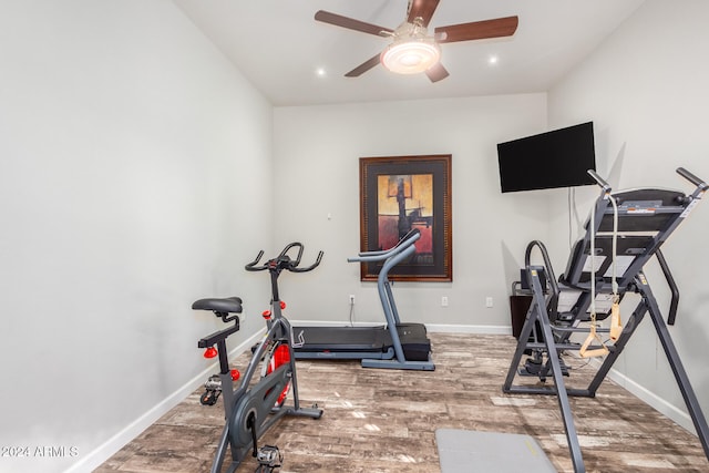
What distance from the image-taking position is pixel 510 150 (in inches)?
144

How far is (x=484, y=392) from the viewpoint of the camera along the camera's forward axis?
2.54 meters

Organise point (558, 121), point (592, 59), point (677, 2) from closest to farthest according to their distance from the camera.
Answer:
point (677, 2)
point (592, 59)
point (558, 121)

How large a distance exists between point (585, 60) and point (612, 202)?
245cm

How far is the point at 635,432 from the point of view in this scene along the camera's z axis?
6.63ft

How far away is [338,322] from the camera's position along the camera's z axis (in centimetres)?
429

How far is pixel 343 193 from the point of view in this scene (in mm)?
4285

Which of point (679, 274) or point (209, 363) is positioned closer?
point (679, 274)

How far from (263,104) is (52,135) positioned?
2759 mm

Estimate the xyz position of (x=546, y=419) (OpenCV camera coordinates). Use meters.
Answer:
(1.30, 1.23, 2.17)

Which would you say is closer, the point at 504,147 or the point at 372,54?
the point at 372,54

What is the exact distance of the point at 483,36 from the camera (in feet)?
6.81

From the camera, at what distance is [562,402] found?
1.79m

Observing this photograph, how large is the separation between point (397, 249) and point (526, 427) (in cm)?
164

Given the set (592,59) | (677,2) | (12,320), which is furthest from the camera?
(592,59)

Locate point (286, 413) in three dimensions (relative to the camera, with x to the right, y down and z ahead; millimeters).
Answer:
(-462, 1201, 2178)

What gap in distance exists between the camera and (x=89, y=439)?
5.58 feet

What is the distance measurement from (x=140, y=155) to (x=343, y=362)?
2459 mm

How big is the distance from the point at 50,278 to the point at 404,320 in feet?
11.4

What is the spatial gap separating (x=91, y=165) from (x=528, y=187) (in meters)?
3.72

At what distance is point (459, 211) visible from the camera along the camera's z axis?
13.5ft

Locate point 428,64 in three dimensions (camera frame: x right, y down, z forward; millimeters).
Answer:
(491, -1145, 2143)

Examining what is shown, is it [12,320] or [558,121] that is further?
[558,121]
